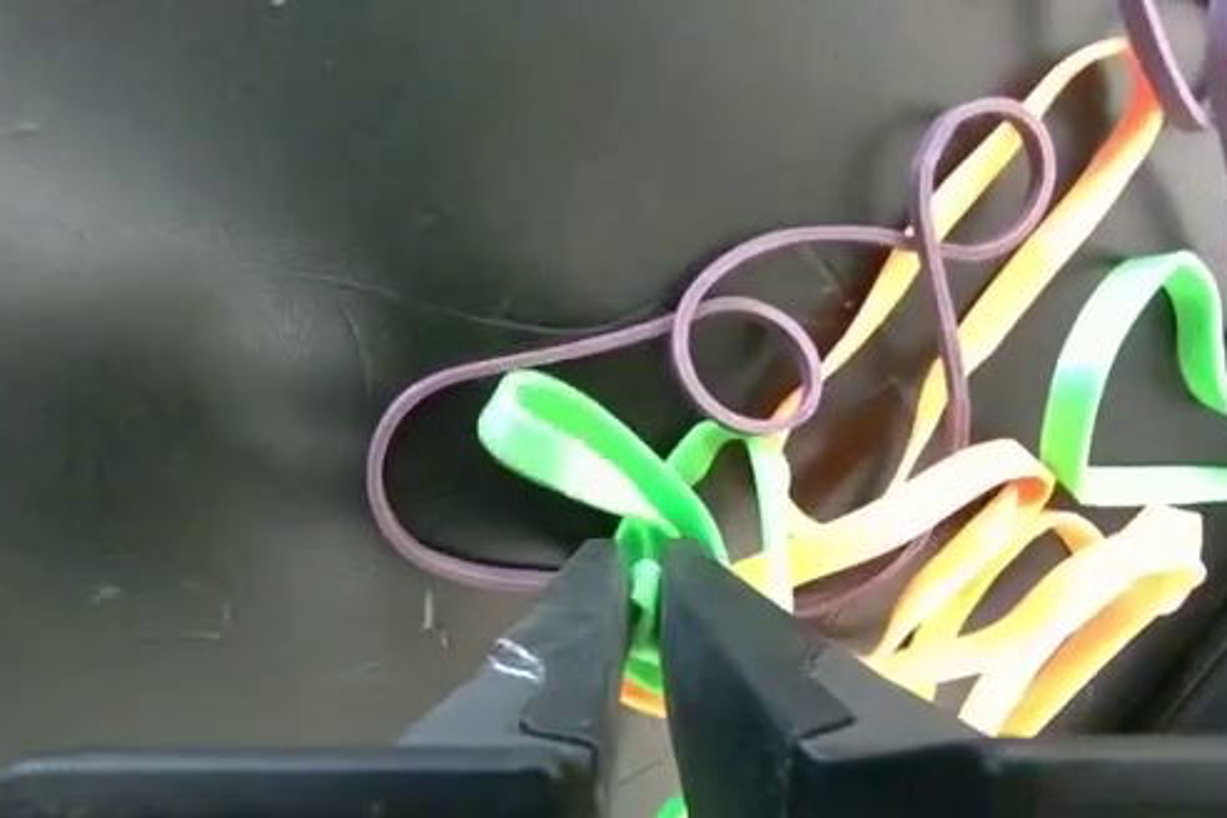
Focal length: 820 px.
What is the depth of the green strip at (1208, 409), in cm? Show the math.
True span ≈ 3.8 cm
Opposite edges: (1208, 270), (1208, 502)
Span in the image = 502 − 270 = 232 px
Distance from the camera = focal length × true span / span in the image = 820 × 3.8 / 232 = 13.4 cm
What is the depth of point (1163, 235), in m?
0.127
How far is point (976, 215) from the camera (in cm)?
11.9
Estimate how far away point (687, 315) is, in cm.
11.1
